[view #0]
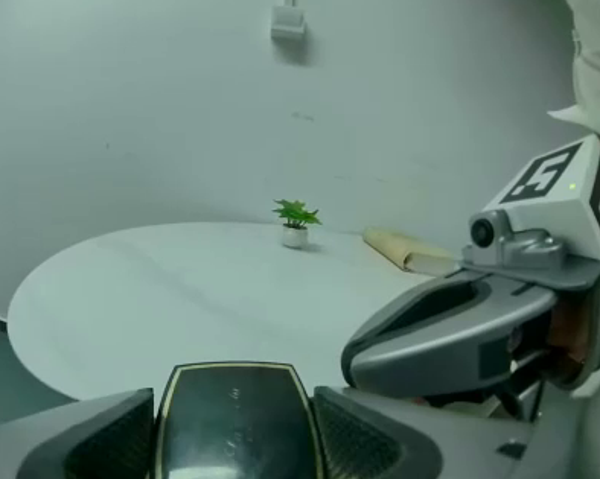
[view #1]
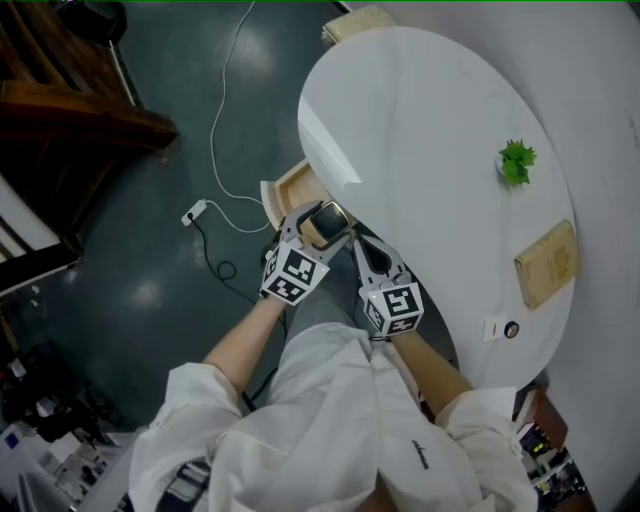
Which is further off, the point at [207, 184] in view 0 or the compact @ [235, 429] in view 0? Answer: the point at [207, 184] in view 0
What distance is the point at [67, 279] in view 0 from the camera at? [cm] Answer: 21.8 centimetres
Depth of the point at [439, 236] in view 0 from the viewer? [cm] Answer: 83.2 centimetres
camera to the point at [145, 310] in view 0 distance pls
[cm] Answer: 20.8 centimetres
